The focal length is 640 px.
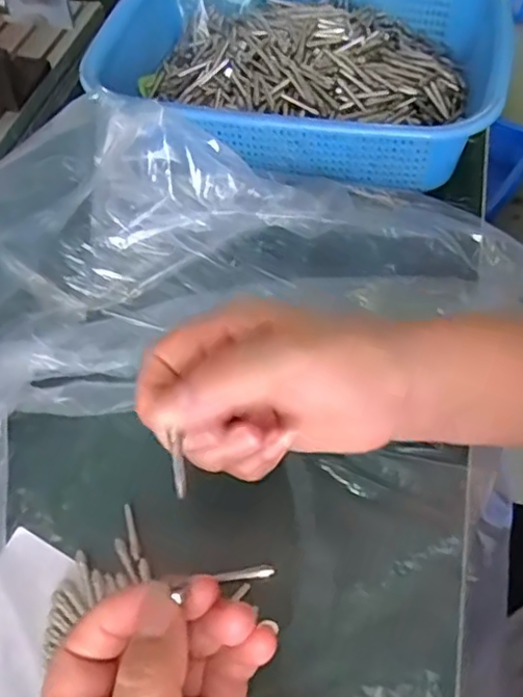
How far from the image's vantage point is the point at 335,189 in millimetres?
408

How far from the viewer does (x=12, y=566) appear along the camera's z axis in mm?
321

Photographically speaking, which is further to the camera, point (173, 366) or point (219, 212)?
point (219, 212)

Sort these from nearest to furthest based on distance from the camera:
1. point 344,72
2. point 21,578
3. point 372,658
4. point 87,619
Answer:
point 87,619 → point 372,658 → point 21,578 → point 344,72

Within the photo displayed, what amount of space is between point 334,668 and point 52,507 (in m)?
0.158

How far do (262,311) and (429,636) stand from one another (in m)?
0.152

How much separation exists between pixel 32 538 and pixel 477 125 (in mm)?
336

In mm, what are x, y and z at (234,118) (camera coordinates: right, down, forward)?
(-17, -145, 392)

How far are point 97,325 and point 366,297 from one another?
15.8 centimetres

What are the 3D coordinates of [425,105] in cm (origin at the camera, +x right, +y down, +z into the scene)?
(11.9, -17.7, 45.5)

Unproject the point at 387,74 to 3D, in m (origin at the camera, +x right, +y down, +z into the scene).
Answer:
(0.092, -0.199, 0.452)

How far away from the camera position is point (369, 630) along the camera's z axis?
0.941 ft

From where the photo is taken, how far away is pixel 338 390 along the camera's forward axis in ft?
0.846

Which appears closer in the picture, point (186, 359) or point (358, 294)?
point (186, 359)

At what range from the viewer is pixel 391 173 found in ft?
1.375

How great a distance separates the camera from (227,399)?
9.97 inches

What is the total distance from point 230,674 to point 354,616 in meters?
0.062

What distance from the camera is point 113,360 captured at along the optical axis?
359 mm

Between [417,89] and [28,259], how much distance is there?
0.297 m

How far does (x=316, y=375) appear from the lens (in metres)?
0.252

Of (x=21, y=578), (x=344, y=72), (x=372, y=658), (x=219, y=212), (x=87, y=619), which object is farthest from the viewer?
(x=344, y=72)

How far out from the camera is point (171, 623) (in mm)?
234

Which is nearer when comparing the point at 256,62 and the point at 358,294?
the point at 358,294
